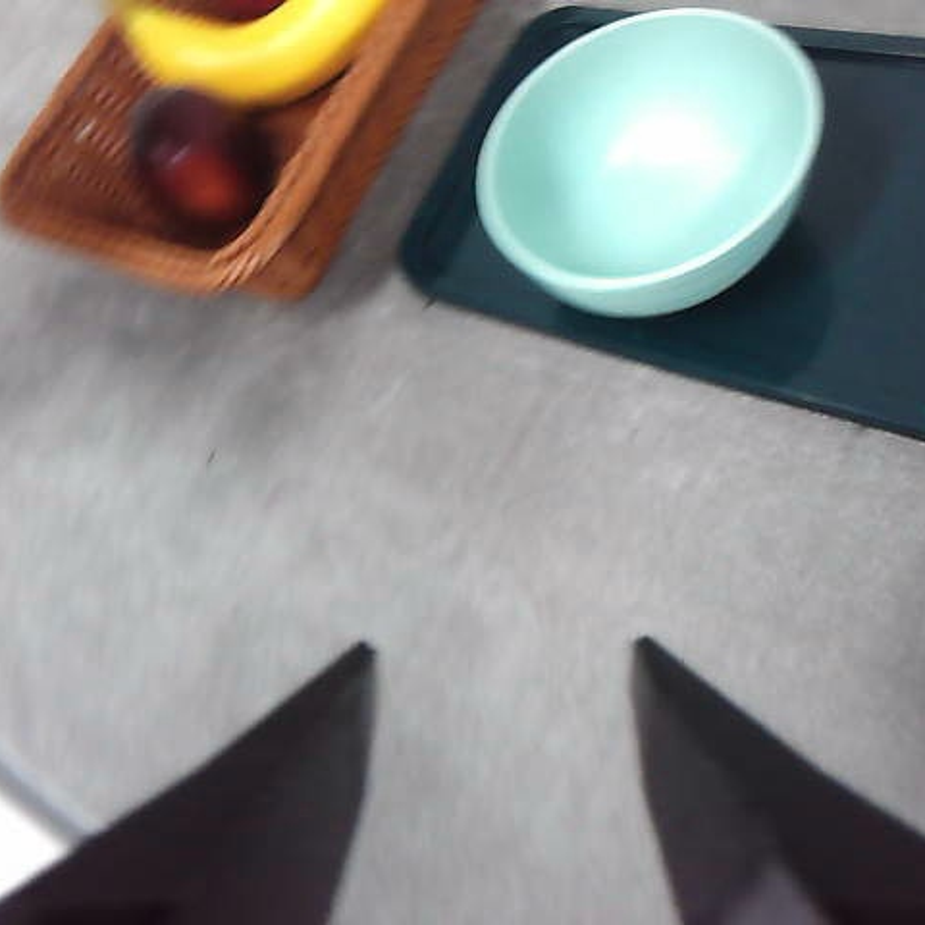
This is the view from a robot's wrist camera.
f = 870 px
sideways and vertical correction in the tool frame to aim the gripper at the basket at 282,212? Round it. left: 9 centimeters / up: 4 centimeters
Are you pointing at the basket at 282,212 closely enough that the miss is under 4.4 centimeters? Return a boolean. false
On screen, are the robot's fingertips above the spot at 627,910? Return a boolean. true
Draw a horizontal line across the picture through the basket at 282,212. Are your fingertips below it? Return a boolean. true
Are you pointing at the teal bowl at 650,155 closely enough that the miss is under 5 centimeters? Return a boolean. false
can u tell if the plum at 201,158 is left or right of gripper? left
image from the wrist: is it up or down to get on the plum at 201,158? up
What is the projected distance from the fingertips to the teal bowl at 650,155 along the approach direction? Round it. 28 centimeters
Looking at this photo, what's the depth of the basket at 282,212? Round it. 36 centimeters
